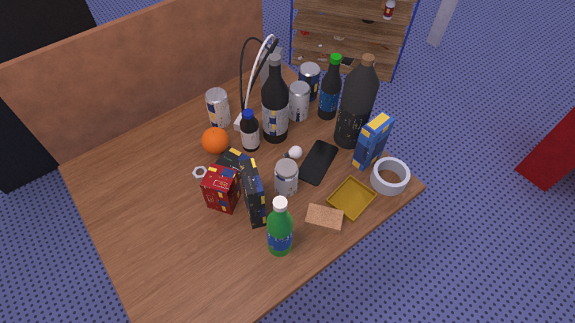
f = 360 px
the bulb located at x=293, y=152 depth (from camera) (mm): 1048
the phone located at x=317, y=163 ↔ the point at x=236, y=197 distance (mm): 257
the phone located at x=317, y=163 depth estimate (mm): 1059
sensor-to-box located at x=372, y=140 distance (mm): 935
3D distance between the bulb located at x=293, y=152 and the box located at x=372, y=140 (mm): 230
